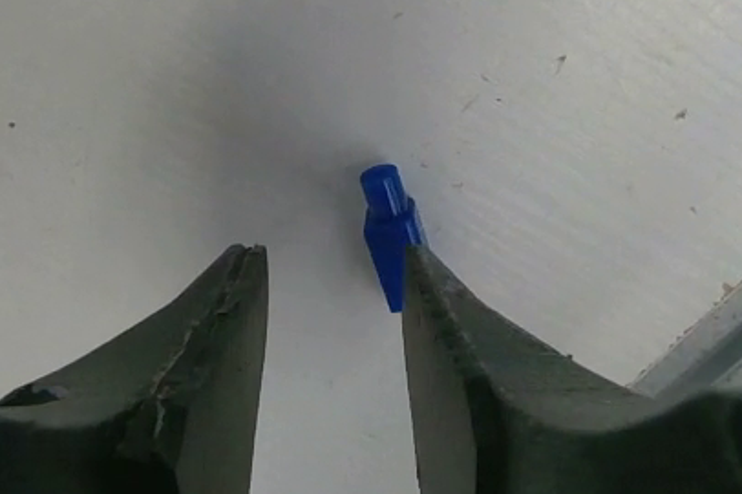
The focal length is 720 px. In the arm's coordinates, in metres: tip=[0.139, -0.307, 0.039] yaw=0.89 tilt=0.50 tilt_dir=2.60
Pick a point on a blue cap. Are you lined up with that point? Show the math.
Blue cap: at (392, 211)
Going straight down, the gripper lands at: (343, 211)
Gap right in the picture ≈ 0.011 m
Gap up in the picture ≈ 0.005 m
Picture right, in the arm's axes = (cos(yaw), sin(yaw)) = (cos(0.89), sin(0.89)) = (0.629, 0.777)
Picture up, in the arm's axes = (-sin(yaw), cos(yaw)) = (-0.777, 0.629)
Move = gap right × picture right + gap up × picture up = 0.011 × (0.629, 0.777) + 0.005 × (-0.777, 0.629) = (0.003, 0.012) m
Goal = tip + move = (0.139, -0.307) + (0.003, 0.012) = (0.142, -0.295) m
Length of the move = √(0.003² + 0.012²) = 0.012 m
Lined up (within 0.02 m)? 0.012 < 0.02, so yes
